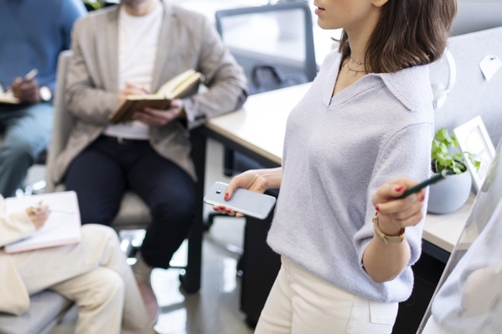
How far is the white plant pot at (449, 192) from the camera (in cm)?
180.0
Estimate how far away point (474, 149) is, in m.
1.931
